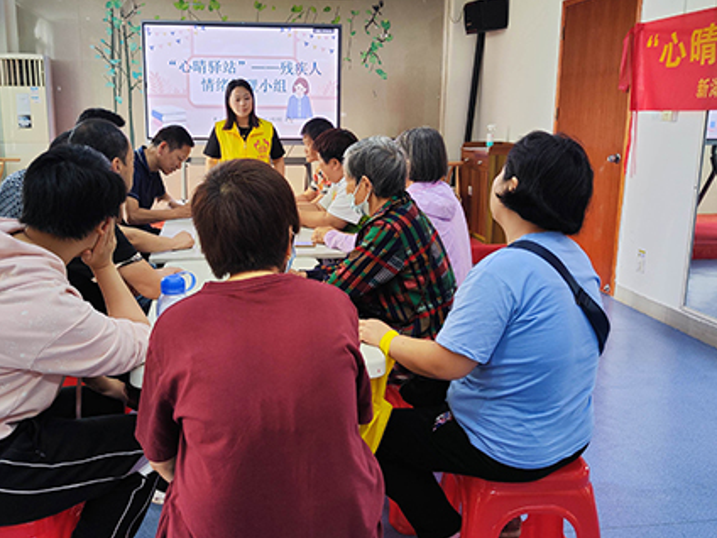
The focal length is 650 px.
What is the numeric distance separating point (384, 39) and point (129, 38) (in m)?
2.69

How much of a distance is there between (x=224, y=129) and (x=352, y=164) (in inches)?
101

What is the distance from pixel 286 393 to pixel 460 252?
5.08 ft

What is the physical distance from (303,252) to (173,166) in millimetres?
1098

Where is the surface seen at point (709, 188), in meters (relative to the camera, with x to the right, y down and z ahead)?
(2.08, -0.48, 4.03)

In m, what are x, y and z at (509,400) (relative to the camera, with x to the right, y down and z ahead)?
(0.32, 0.28, 1.40)

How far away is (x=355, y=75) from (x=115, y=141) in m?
5.26

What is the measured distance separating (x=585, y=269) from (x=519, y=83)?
204 inches

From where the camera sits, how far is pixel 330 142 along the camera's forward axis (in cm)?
308

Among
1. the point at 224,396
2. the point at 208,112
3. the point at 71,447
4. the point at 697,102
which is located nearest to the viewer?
the point at 224,396

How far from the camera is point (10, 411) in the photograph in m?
1.19

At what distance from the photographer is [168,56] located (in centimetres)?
618

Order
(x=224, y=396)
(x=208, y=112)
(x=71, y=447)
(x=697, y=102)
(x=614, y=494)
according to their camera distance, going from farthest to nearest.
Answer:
(x=208, y=112) > (x=697, y=102) > (x=614, y=494) > (x=71, y=447) > (x=224, y=396)

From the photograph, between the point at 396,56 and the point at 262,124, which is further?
the point at 396,56

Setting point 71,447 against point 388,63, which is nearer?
point 71,447

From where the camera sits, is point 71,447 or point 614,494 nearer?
point 71,447

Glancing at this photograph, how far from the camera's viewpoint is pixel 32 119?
6074 mm

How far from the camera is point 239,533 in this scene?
3.04 feet

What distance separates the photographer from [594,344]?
4.59 ft

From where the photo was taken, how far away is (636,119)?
4.51 meters

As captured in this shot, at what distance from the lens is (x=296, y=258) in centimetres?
243

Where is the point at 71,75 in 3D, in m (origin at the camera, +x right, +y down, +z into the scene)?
(-2.95, -2.00, 6.43)

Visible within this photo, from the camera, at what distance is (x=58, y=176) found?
1.27 metres
